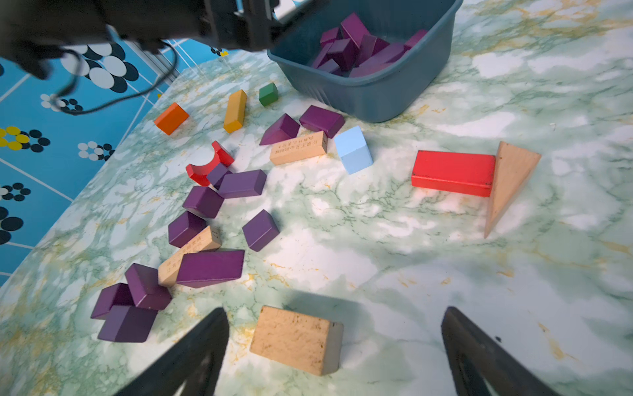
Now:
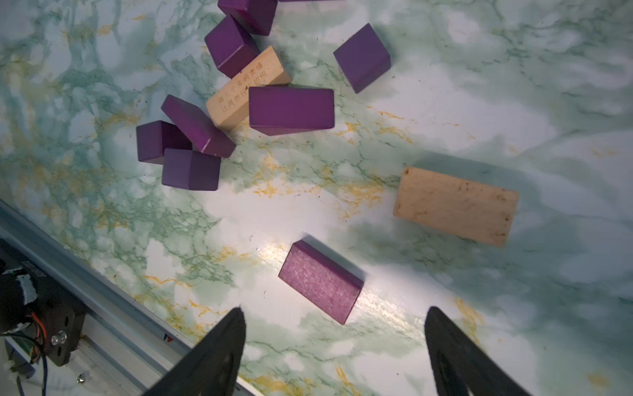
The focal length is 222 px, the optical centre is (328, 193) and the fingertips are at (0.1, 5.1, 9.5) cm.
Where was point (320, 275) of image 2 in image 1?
out of view
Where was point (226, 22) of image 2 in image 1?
[183, 214]
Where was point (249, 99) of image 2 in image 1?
[181, 263]
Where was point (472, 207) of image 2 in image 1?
[300, 337]
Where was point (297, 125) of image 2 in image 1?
[211, 278]
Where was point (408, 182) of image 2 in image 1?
[262, 319]
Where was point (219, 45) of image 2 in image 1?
[174, 228]
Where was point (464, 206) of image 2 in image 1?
[295, 336]
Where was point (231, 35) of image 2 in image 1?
[183, 222]
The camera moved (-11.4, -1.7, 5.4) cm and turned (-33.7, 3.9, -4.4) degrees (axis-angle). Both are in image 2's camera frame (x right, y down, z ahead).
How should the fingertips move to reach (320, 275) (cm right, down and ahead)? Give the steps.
Same point in image 1: out of view, so can't triangulate
Estimated depth ~ 16.1 cm
Right of the camera ~ -0.6 cm
Down from the camera ~ 5.6 cm
From the fingertips = (right, down, depth) - fingertips = (-0.6, 5.6, 16.1) - (0.1, 5.1, 9.5) = (-0.7, 0.5, 6.6) cm
Would closing now pinch that exact spot? no
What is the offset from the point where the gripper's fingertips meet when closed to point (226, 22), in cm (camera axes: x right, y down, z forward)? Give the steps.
Same point in image 1: (183, 214)
Lens distortion: small
Without the rotation = (183, 214) rotated by (33.7, -3.9, 4.4) degrees = (140, 55)
Disparity in x = 140 - 226 = -86 px
Pixels from centre = 140 - 328 = -188 px
Depth = (focal length * move right - pixels from centre * move ahead) / disparity = (222 * (-11.4) - (-188) * 5.4) / (-86) = (-2530.8 - (-1015.2)) / (-86) = -1515.6 / (-86) = 17.6 cm
Right of the camera ~ -8.2 cm
Down from the camera ~ -12.8 cm
From the fingertips = (right, down, depth) - fingertips = (-8.2, -12.8, 17.6) - (0.1, 5.1, 9.5) = (-8.3, -17.9, 8.1) cm
Would closing now pinch that exact spot? no
